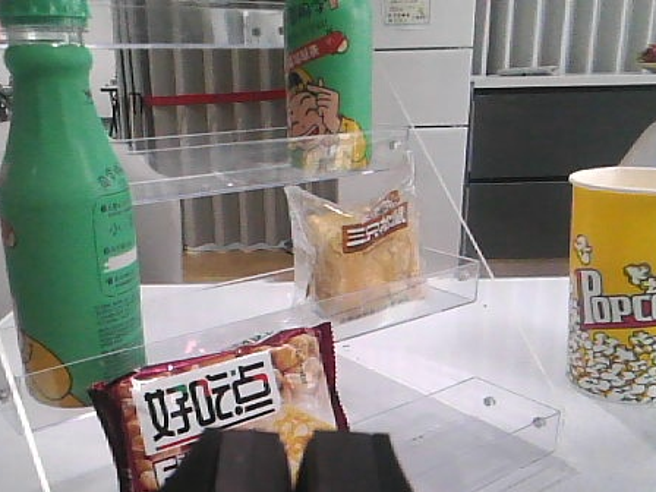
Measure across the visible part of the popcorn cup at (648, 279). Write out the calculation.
Physical span ≈ 19.6 cm
Edge pixels: (641, 401), (655, 167)
Span in the image = √((655 − 641)² + (401 − 167)²) = 234 px
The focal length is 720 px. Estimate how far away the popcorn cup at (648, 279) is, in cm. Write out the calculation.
Distance = focal length × physical span ÷ span in the image = 720 × 19.6 ÷ 234 = 60.3 cm
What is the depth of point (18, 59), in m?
0.334
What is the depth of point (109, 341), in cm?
37.6
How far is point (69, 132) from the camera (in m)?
0.346
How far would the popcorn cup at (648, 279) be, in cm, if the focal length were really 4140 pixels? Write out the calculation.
Distance = focal length × physical span ÷ span in the image = 4140 × 19.6 ÷ 234 = 346.8 cm
